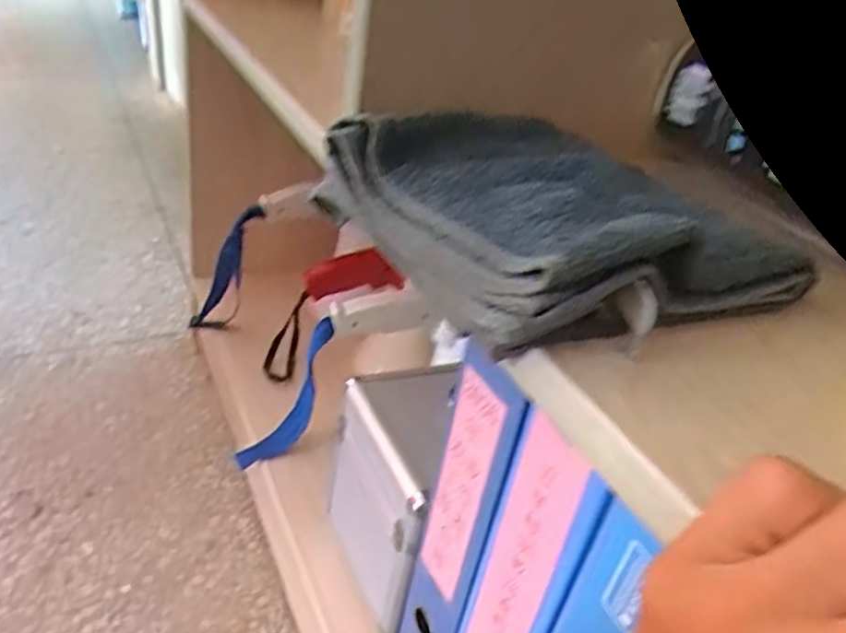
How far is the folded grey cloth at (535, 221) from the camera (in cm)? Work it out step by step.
Edge pixels: (355, 115), (743, 314)
Physical size ≈ 19.0 cm
Apparent size = sqrt((743 - 355)^2 + (314 - 115)^2) = 436 px
Focal length ≈ 680 px
Depth = focal length * physical size / apparent size = 680 * 19.0 / 436 = 29.6 cm
